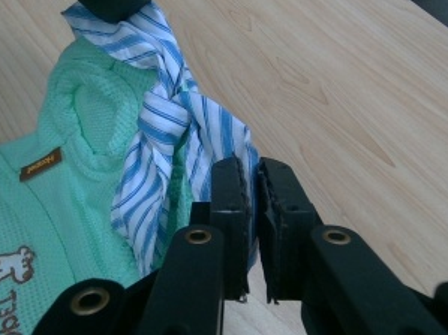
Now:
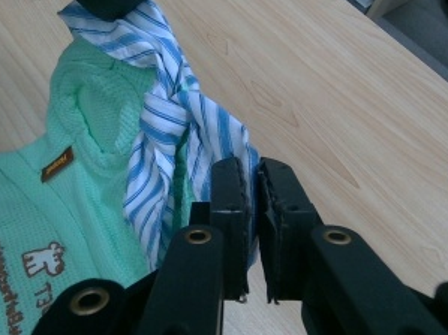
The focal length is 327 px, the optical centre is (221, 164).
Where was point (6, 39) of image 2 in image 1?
[25, 19]
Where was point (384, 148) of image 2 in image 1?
[419, 126]
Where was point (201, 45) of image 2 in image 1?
[223, 22]
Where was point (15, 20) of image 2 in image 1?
[33, 0]
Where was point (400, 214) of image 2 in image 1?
[440, 194]
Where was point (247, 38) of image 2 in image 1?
[271, 13]
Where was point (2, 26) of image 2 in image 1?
[20, 6]
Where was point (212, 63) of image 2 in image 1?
[235, 40]
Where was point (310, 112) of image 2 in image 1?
[340, 89]
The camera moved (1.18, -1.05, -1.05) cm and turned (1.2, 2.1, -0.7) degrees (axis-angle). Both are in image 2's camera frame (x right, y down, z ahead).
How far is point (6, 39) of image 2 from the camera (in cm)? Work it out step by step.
Match in image 1: (25, 19)
Lens distortion: small
With the camera's turn undone = (25, 19) rotated by (-1.2, -2.1, 0.7) degrees = (12, 21)
Disparity in y = 21 − 39 = -18 px
Pixels from centre = 21 − 164 = -143 px
Depth = (focal length × move down − pixels from centre × move ahead) ÷ disparity = (327 × (-1.05) − (-143) × (-1.05)) ÷ (-18) = (-343.35 − 150.15) ÷ (-18) = -493.5 ÷ (-18) = 27.4 cm
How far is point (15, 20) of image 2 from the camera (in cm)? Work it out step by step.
Match in image 1: (33, 0)
Lens distortion: small
With the camera's turn undone = (33, 0) rotated by (-1.2, -2.1, 0.7) degrees = (21, 3)
Disparity in y = 3 − 20 = -17 px
Pixels from centre = 3 − 164 = -161 px
Depth = (focal length × move down − pixels from centre × move ahead) ÷ disparity = (327 × (-1.05) − (-161) × (-1.05)) ÷ (-17) = (-343.35 − 169.05) ÷ (-17) = -512.4 ÷ (-17) = 30.1 cm
